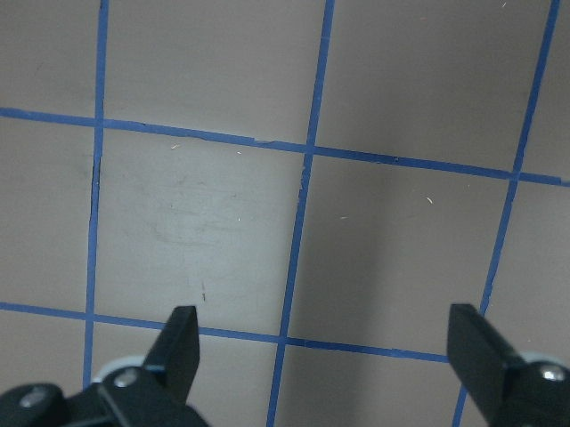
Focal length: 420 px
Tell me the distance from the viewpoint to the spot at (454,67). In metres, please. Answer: 0.456
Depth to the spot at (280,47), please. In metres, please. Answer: 0.452
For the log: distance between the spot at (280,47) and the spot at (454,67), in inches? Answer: 7.6
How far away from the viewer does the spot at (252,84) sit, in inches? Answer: 18.1
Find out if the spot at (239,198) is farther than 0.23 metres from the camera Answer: Yes
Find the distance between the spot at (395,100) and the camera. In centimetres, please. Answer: 46.3
